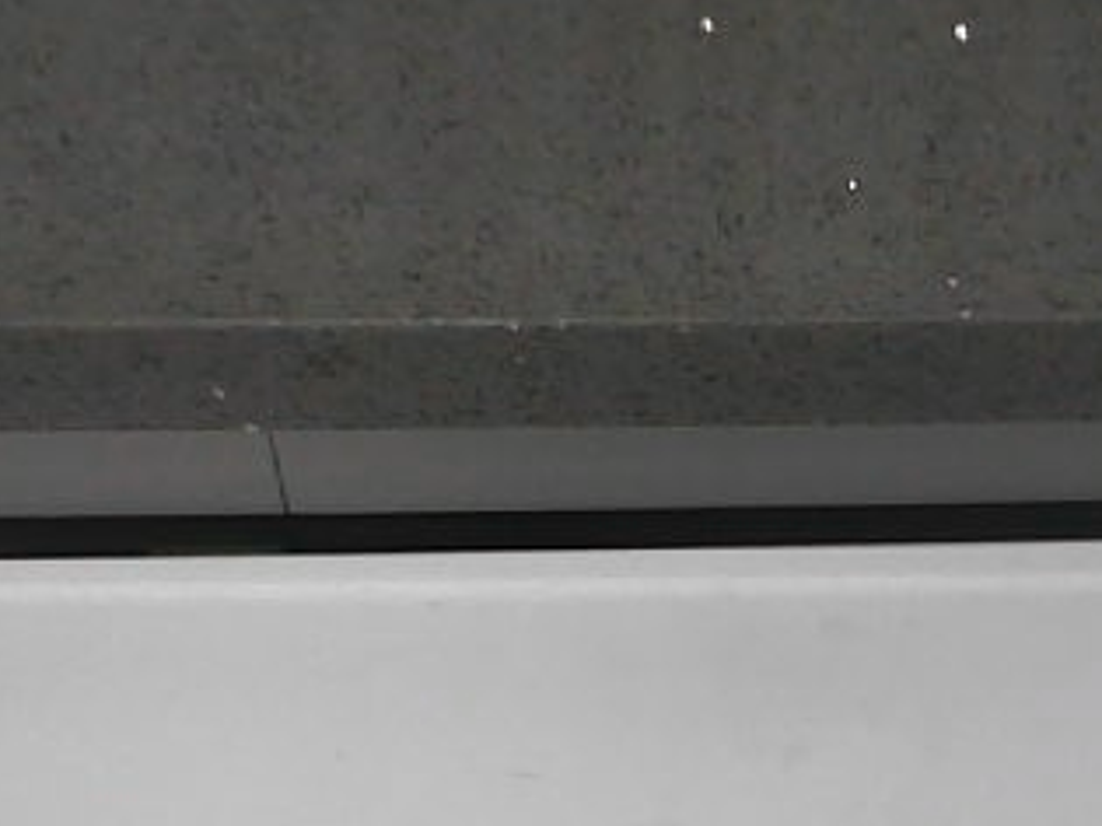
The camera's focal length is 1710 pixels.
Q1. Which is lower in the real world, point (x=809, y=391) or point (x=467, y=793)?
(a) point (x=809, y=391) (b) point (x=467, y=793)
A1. b

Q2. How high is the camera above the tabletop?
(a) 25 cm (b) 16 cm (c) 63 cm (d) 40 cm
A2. d

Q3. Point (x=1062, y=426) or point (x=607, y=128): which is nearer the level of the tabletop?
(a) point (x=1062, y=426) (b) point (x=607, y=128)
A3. a

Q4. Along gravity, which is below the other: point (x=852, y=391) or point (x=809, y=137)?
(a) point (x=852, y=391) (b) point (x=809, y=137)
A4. a

